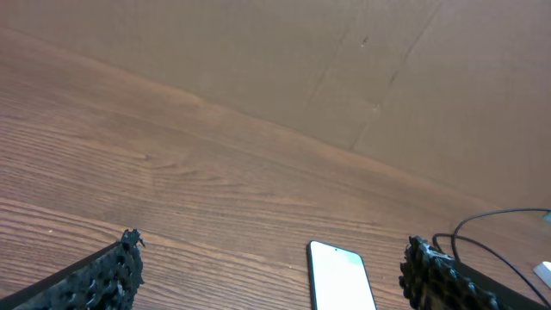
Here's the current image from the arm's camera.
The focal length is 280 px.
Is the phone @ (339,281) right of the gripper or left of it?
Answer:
Right
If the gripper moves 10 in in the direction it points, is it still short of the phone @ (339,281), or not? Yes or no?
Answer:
No
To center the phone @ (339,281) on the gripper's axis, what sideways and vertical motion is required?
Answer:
Right: 2.9 in, down: 7.8 in
